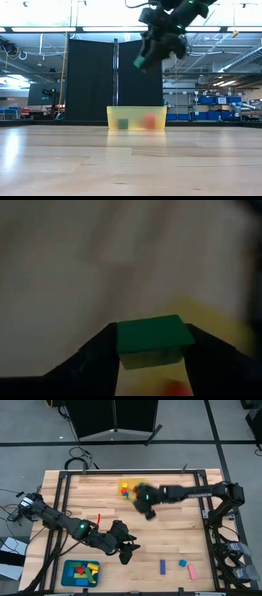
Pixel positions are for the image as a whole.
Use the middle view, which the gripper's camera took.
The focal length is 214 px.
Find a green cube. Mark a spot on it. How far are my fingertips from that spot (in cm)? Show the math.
Where the fingertips would meet: at (151, 332), depth ≈ 10.9 cm
Green cube: at (153, 336), depth ≈ 8.8 cm
Forward = object depth − fingertip depth = 8.8 − 10.9 = -2.1 cm
Right of the fingertips ≈ -0.1 cm
Down from the fingertips ≈ -0.2 cm
Total distance = √(forward² + right² + down²) = √((-2.1)² + (-0.1)² + (-0.2)²) = 2.1 cm
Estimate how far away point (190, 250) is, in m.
0.346
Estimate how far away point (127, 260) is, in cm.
28.7
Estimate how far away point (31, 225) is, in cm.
23.7
